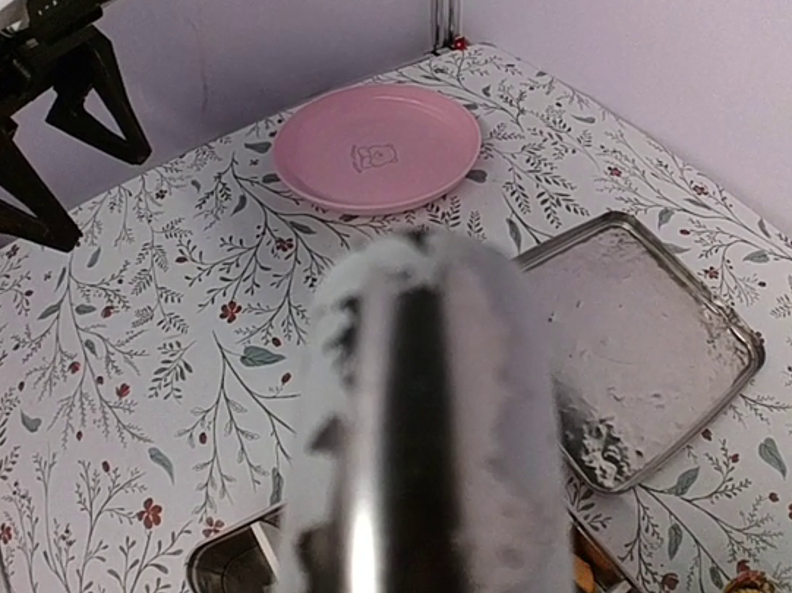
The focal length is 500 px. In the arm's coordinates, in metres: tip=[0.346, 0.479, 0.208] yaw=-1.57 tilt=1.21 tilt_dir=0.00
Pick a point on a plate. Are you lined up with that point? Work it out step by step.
Plate: pixel (372, 148)
Spot straight below the gripper: (432, 579)
Offset right in the image ≈ -0.048 m
Offset up in the image ≈ 0.375 m
Image right, in the arm's axes = (cos(yaw), sin(yaw)) = (cos(-1.57), sin(-1.57)) = (0.001, -1.000)
Image up, in the arm's axes = (-sin(yaw), cos(yaw)) = (1.000, 0.001)
Move = offset right × image right + offset up × image up = -0.048 × (0.001, -1.000) + 0.375 × (1.000, 0.001) = (0.375, 0.048) m
Goal = tip + move = (0.346, 0.479) + (0.375, 0.048) = (0.721, 0.527) m
Distance to move = √(0.375² + 0.048²) = 0.378 m
Lined up (within 0.02 m)? 0.378 ≥ 0.02, so no
